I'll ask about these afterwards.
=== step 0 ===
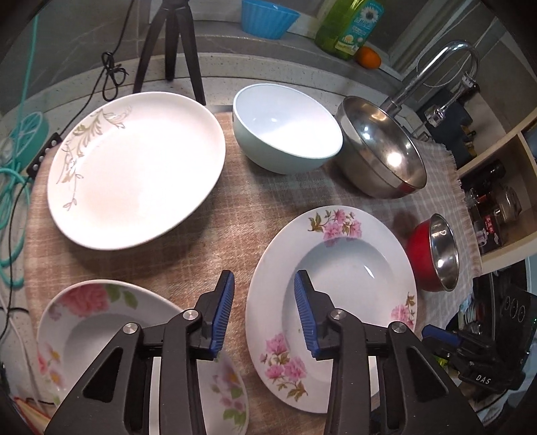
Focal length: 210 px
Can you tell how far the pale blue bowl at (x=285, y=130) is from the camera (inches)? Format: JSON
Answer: {"result_in": 8.2}
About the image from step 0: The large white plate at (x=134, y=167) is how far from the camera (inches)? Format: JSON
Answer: {"result_in": 6.6}
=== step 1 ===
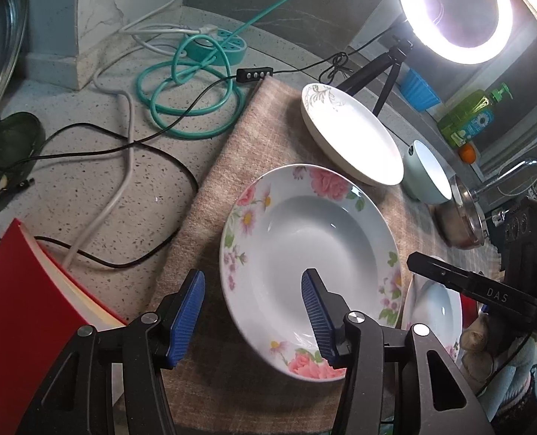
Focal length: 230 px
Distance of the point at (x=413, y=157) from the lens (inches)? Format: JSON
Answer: {"result_in": 11.1}
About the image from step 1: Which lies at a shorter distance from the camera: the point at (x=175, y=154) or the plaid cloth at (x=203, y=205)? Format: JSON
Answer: {"result": "plaid cloth at (x=203, y=205)"}
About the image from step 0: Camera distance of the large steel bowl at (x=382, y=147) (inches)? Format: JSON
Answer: {"result_in": 9.6}
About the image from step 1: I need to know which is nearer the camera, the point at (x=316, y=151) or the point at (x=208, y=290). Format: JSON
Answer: {"result": "point at (x=208, y=290)"}
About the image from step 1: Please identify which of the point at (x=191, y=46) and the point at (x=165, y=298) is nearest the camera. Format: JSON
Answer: {"result": "point at (x=165, y=298)"}
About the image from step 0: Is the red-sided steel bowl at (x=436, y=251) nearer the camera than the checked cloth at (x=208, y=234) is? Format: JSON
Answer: {"result": false}
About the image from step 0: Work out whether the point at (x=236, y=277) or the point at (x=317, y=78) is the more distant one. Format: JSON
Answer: {"result": "point at (x=317, y=78)"}
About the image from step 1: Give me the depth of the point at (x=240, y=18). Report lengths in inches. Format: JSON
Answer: {"result_in": 13.0}
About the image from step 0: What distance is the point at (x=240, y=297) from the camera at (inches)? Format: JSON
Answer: {"result_in": 6.3}
